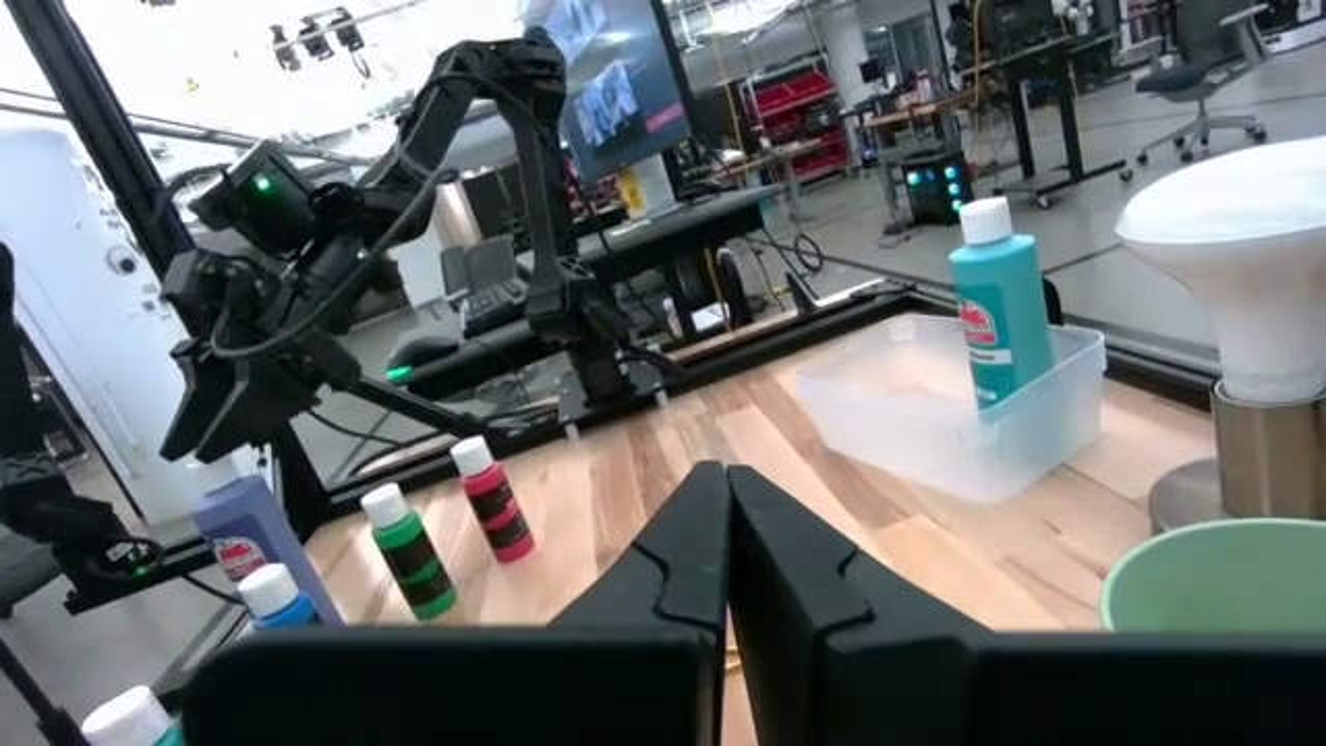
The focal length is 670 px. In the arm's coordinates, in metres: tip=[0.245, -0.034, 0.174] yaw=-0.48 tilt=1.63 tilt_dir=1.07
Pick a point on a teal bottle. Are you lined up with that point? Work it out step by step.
Teal bottle: pixel (997, 268)
Where the gripper would land, going straight down: below the image
Offset right in the image ≈ 0.177 m
Offset up in the image ≈ 0.294 m
Image right, in the arm's axes = (cos(yaw), sin(yaw)) = (cos(-0.48), sin(-0.48)) = (0.887, -0.462)
Image up, in the arm's axes = (-sin(yaw), cos(yaw)) = (0.462, 0.887)
Move = offset right × image right + offset up × image up = 0.177 × (0.887, -0.462) + 0.294 × (0.462, 0.887) = (0.293, 0.179) m
Goal = tip + move = (0.245, -0.034) + (0.293, 0.179) = (0.538, 0.145) m
Length of the move = √(0.293² + 0.179²) = 0.343 m
Lined up (within 0.02 m)? 0.343 ≥ 0.02, so no
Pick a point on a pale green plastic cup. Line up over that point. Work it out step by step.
Pale green plastic cup: pixel (1227, 577)
Where the gripper would land, going straight down: below the image
Offset right in the image ≈ 0.123 m
Offset up in the image ≈ 0.063 m
Image right, in the arm's axes = (cos(yaw), sin(yaw)) = (cos(-0.48), sin(-0.48)) = (0.887, -0.462)
Image up, in the arm's axes = (-sin(yaw), cos(yaw)) = (0.462, 0.887)
Move = offset right × image right + offset up × image up = 0.123 × (0.887, -0.462) + 0.063 × (0.462, 0.887) = (0.138, -0.001) m
Goal = tip + move = (0.245, -0.034) + (0.138, -0.001) = (0.383, -0.035) m
Length of the move = √(0.138² + (-0.001)²) = 0.138 m
Lined up already (within 0.02 m)? 0.138 ≥ 0.02, so no
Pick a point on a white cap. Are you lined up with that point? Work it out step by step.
White cap: pixel (131, 707)
Where the gripper would land, going straight down: below the image
Offset right in the image ≈ -0.304 m
Offset up in the image ≈ 0.154 m
Image right, in the arm's axes = (cos(yaw), sin(yaw)) = (cos(-0.48), sin(-0.48)) = (0.887, -0.462)
Image up, in the arm's axes = (-sin(yaw), cos(yaw)) = (0.462, 0.887)
Move = offset right × image right + offset up × image up = -0.304 × (0.887, -0.462) + 0.154 × (0.462, 0.887) = (-0.199, 0.277) m
Goal = tip + move = (0.245, -0.034) + (-0.199, 0.277) = (0.046, 0.243) m
Length of the move = √((-0.199)² + 0.277²) = 0.341 m
Lined up (within 0.02 m)? 0.341 ≥ 0.02, so no
